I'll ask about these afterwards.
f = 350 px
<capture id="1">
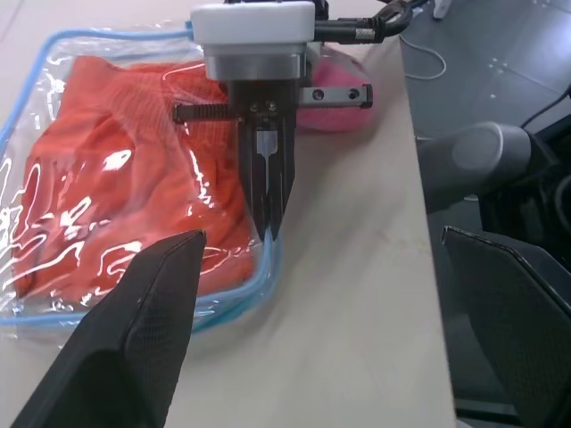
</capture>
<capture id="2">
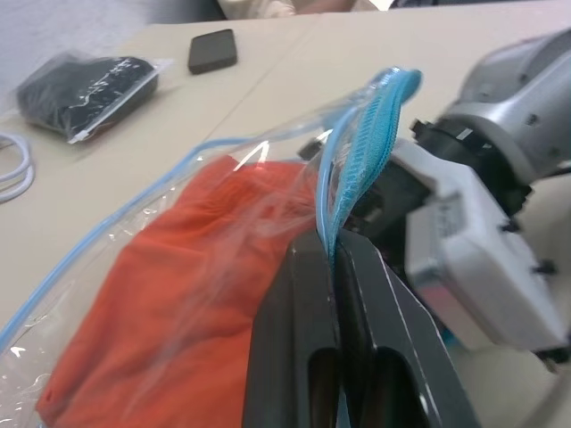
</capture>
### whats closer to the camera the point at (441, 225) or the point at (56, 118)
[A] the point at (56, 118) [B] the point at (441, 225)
[B]

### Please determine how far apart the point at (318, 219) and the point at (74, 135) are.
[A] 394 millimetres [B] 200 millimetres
[A]

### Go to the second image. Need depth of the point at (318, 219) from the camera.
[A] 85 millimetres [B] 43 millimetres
[A]

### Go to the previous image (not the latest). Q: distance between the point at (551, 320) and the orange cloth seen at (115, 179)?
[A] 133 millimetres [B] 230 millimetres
[B]

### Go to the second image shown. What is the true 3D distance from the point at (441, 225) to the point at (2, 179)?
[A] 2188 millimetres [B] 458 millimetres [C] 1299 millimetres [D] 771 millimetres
[B]

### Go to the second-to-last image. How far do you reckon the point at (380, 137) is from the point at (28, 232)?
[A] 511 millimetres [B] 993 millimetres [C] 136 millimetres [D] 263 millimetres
[D]

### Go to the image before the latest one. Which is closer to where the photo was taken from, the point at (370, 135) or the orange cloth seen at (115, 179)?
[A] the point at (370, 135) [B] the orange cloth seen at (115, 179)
[B]

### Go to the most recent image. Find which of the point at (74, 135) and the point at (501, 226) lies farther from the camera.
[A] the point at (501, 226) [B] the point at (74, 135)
[B]

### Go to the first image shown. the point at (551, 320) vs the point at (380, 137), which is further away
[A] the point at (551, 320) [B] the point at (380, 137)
[B]

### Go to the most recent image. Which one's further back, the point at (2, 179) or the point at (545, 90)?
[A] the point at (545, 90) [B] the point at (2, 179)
[B]

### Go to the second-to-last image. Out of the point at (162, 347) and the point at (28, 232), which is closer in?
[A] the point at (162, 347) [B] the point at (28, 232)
[A]

